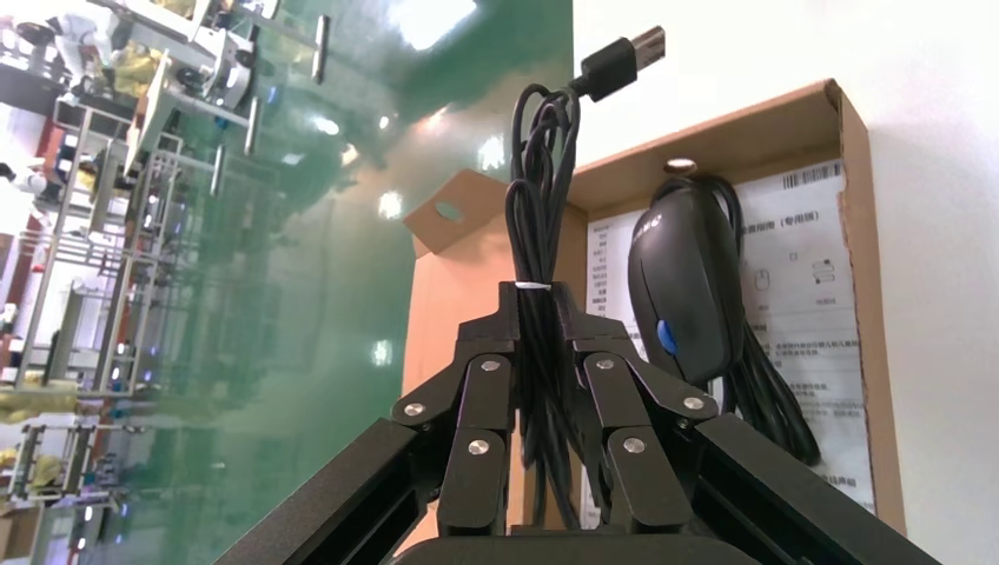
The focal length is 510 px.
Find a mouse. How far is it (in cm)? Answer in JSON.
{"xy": [685, 288], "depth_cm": 24.9}
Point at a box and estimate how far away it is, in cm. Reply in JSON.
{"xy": [799, 130], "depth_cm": 25.1}
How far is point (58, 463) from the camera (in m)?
3.870
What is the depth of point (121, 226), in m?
4.361
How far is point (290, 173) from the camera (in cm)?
293.2
